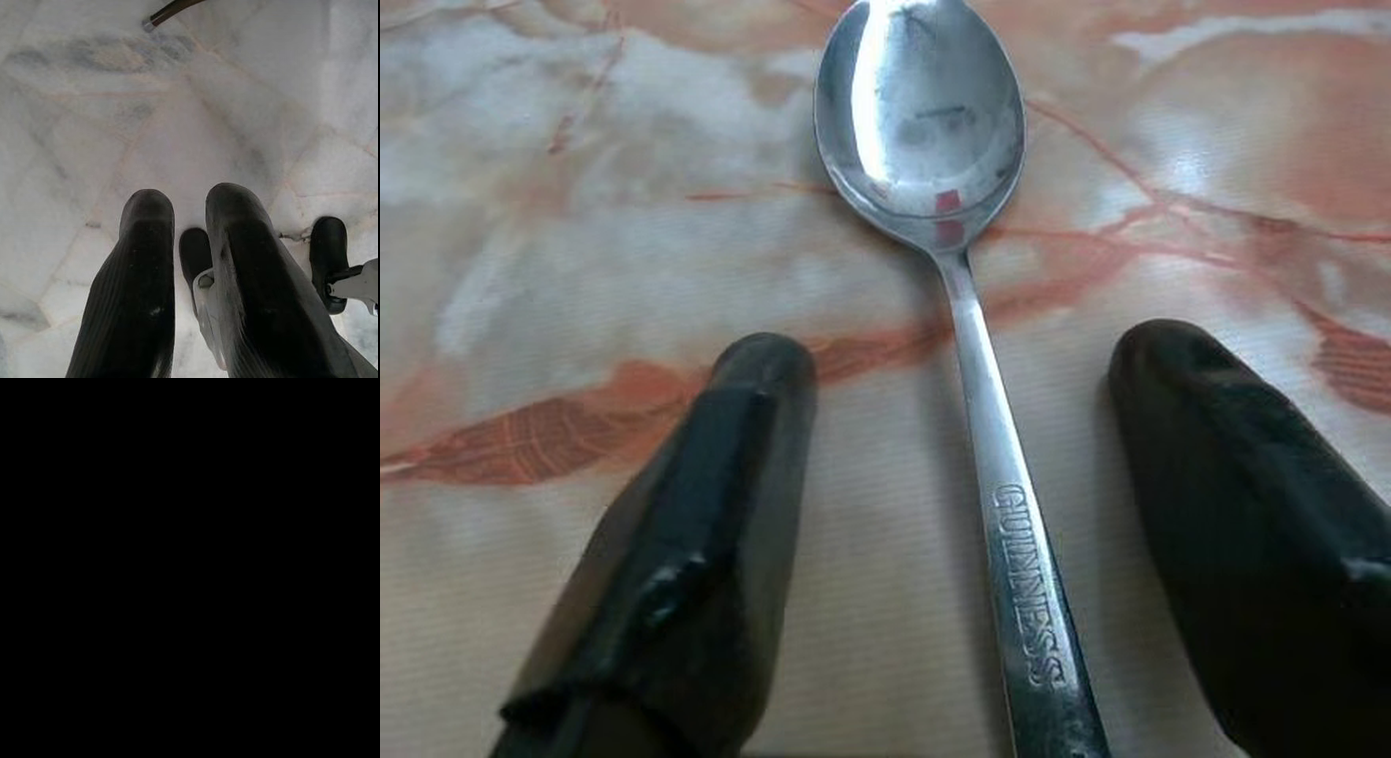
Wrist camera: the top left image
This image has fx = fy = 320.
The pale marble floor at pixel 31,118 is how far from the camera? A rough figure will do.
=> 0.65 m or so.
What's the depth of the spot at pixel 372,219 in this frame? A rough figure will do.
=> Roughly 0.69 m.
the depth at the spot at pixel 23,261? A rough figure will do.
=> That's 0.64 m.
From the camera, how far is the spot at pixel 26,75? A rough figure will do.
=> Roughly 0.65 m from the viewpoint.
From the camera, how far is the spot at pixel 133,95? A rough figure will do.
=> I'd say 0.66 m.
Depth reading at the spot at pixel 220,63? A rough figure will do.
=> It's about 0.67 m away.
